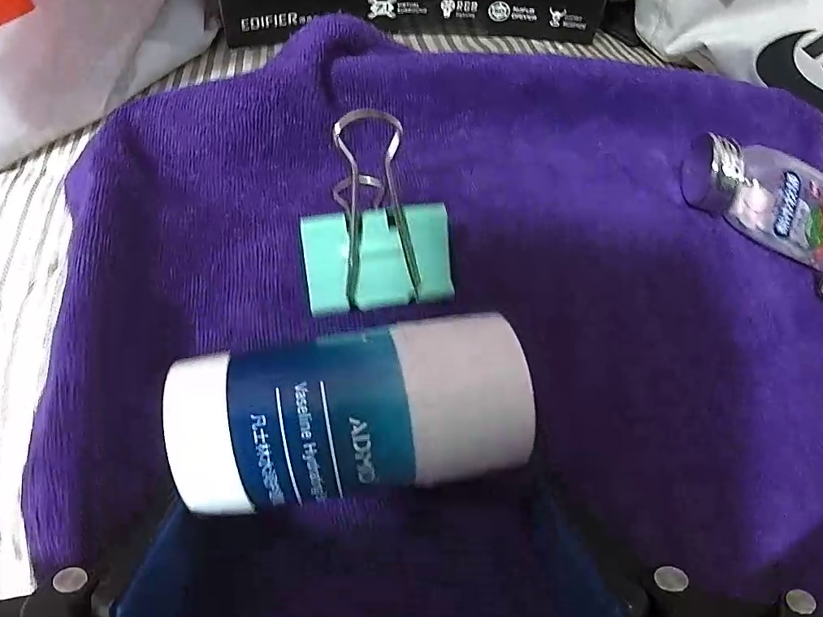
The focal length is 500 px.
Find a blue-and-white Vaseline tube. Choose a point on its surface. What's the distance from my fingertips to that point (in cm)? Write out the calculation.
Where the fingertips would meet: at (369, 476), depth ≈ 13.1 cm
Blue-and-white Vaseline tube: at (349, 413), depth ≈ 9.1 cm
Ahead = object depth − fingertip depth = 9.1 − 13.1 = -4.0 cm
Right of the fingertips ≈ -0.3 cm
Down from the fingertips ≈ -2.2 cm
Total distance = √(ahead² + right² + down²) = √((-4.0)² + (-0.3)² + (-2.2)²) = 4.6 cm
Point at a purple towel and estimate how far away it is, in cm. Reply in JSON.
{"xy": [540, 239], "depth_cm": 15.5}
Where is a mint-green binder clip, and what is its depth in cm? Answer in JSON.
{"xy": [378, 263], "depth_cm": 13.6}
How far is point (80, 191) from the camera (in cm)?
13.2
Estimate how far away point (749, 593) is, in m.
0.101
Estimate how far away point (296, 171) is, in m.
0.160
